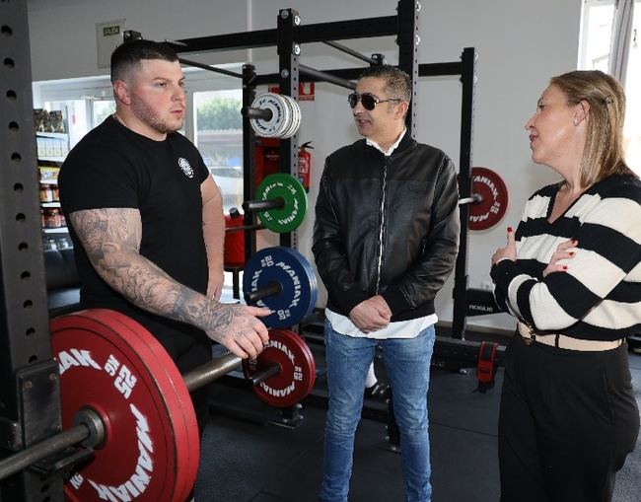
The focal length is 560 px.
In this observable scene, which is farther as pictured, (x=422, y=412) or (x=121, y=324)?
(x=422, y=412)

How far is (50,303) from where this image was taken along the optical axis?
3369mm

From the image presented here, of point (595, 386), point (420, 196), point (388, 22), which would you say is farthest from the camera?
point (388, 22)

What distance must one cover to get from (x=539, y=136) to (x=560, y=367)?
492 mm

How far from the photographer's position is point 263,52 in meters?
4.50

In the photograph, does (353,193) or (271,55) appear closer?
(353,193)

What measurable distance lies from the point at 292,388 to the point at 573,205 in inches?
59.4

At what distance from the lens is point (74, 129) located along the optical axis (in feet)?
18.8

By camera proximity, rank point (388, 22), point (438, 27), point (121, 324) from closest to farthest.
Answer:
point (121, 324)
point (388, 22)
point (438, 27)

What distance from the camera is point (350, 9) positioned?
416 centimetres

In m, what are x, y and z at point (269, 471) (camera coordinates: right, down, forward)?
(-0.20, 0.86, 2.18)

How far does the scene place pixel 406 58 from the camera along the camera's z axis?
2.14 metres

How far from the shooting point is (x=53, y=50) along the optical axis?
5.43 metres

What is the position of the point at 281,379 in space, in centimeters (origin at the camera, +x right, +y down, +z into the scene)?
(-16, 54, 238)

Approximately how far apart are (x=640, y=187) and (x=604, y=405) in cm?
43

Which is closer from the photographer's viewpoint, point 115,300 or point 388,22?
point 115,300

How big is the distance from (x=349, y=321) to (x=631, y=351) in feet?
9.15

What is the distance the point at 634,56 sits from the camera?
3.53 m

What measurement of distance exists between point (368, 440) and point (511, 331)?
1861 millimetres

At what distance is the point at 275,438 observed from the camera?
246 cm

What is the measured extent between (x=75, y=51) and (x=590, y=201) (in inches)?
212

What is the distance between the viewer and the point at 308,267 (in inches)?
88.0

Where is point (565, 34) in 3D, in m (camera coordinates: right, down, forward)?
(1.54, -1.36, 3.53)
